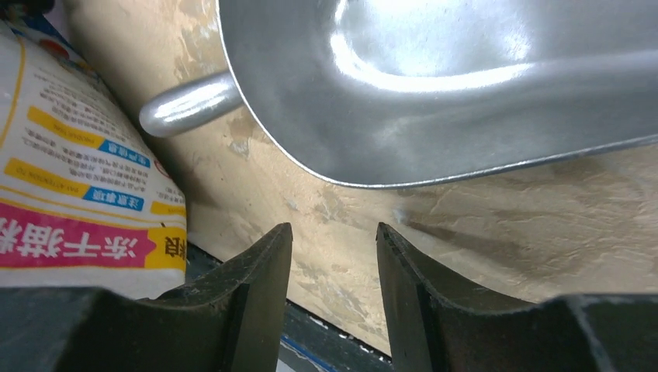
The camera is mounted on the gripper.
Operator: Looking down the gripper's axis, how far ahead of the tips is the printed pet food bag seen at <92, 201>? Round it.
Robot: About 6 cm.
Operator: Can you see if the grey metal scoop seen at <410, 92> is left of the fingertips?
Robot: Nope.
Operator: Horizontal alignment with the printed pet food bag seen at <92, 201> requires moving which way, left or right?
Robot: My answer: left.
